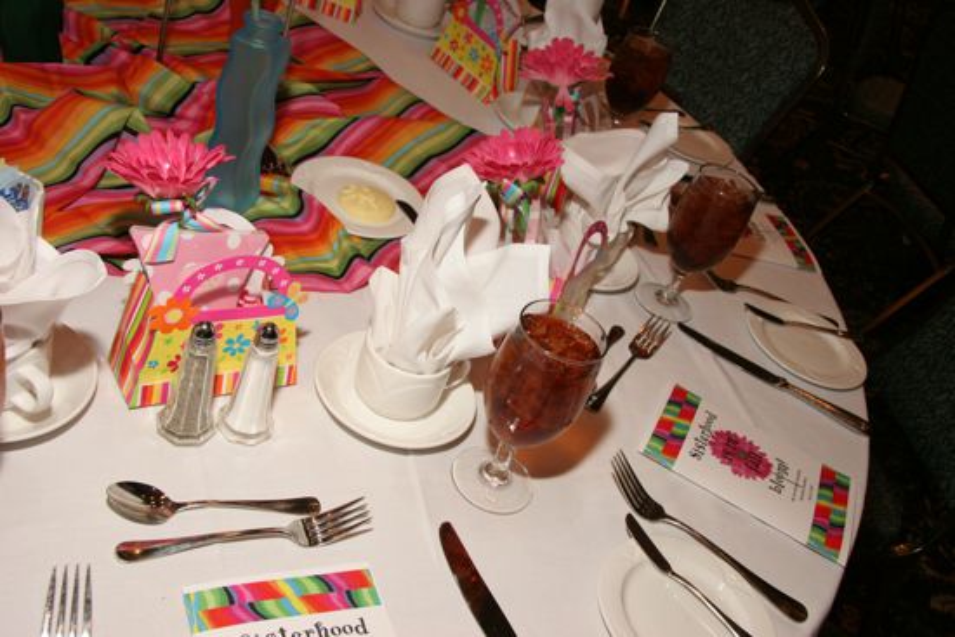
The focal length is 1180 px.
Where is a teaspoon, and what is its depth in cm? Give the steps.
Pixel: (165, 507)
Edge pixels: (106, 500), (320, 507)
Size in pixels = √((320 − 106)² + (507 − 500)²) = 214 px
Actual size ≈ 14.7 cm
Depth = focal length × actual size ÷ size in pixels = 1180 × 14.7 ÷ 214 = 81.1 cm
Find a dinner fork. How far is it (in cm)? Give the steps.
Pixel: (292, 531)
Edge pixels: (117, 552), (370, 519)
Size in pixels = √((370 − 117)² + (552 − 519)²) = 255 px
Actual size ≈ 18.2 cm
Depth = focal length × actual size ÷ size in pixels = 1180 × 18.2 ÷ 255 = 84.2 cm
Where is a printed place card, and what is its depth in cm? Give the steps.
Pixel: (754, 471)
Edge pixels: (660, 415), (846, 526)
Size in pixels = √((846 − 660)² + (526 − 415)²) = 217 px
Actual size ≈ 19.0 cm
Depth = focal length × actual size ÷ size in pixels = 1180 × 19.0 ÷ 217 = 103.3 cm
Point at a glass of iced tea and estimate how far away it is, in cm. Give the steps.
Pixel: (530, 400)
Edge pixels: (478, 505), (573, 309)
Size in pixels = √((573 − 478)² + (505 − 309)²) = 218 px
Actual size ≈ 16.2 cm
Depth = focal length × actual size ÷ size in pixels = 1180 × 16.2 ÷ 218 = 87.7 cm
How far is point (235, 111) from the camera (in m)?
1.078
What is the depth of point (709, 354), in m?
1.186
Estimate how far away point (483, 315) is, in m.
0.901
